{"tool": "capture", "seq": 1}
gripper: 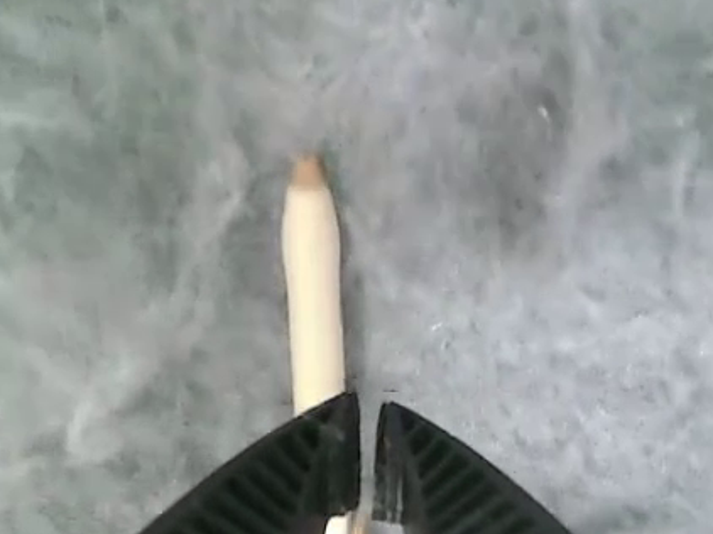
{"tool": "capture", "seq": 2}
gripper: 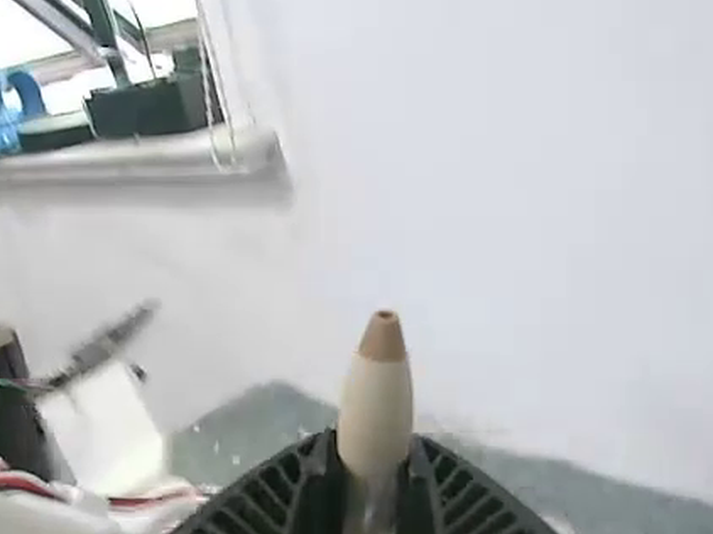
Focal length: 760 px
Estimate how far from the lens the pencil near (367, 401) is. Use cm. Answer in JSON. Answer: {"estimate_cm": 11.8}
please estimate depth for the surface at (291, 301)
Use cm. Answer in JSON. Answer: {"estimate_cm": 76.6}
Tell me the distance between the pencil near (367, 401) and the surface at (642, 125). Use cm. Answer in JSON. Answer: {"estimate_cm": 39.9}
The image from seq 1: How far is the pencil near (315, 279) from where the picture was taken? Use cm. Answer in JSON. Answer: {"estimate_cm": 15.4}
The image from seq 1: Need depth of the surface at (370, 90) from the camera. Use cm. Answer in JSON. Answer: {"estimate_cm": 14.2}
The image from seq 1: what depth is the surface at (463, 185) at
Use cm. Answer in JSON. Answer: {"estimate_cm": 14.8}
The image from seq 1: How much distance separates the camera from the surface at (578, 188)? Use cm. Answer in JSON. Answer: {"estimate_cm": 14.6}
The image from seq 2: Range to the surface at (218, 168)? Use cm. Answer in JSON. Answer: {"estimate_cm": 72.7}
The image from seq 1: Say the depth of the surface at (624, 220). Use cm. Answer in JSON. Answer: {"estimate_cm": 14.8}
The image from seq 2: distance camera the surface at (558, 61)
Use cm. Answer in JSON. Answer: {"estimate_cm": 48.3}
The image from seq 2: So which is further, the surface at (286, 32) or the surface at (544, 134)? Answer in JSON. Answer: {"estimate": "surface at (286, 32)"}
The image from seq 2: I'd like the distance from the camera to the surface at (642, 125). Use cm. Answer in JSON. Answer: {"estimate_cm": 46.0}
